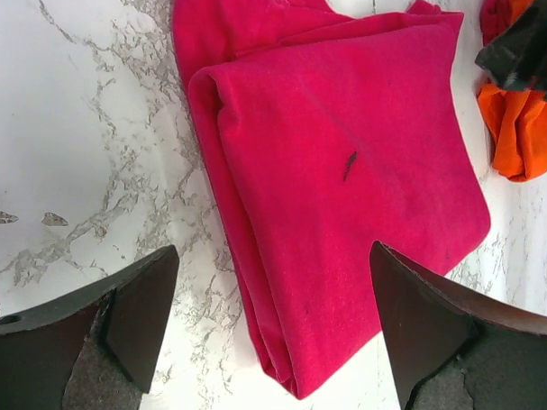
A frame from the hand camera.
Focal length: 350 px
Operator: what's the real distance the spot at pixel column 362, row 371 to the spot at pixel column 430, row 307
Measure in inches. Just the number.
Robot: 8.9
Operator: What's the extra depth of the spot at pixel column 526, row 92 beyond the spot at pixel column 142, row 12? Measure in inches. Just the number.
Robot: 8.0
Operator: How far away does the spot at pixel column 145, row 200 sit from the point where this was shot? Measure in inches. Just the number.
Robot: 6.7
Operator: Between the spot at pixel column 384, row 51 and the spot at pixel column 526, row 92, how far is it? Measure in inches. Just the number.
Robot: 9.2
Operator: Depth reading at the spot at pixel column 362, row 371? Measure in inches. Just the number.
Robot: 11.2
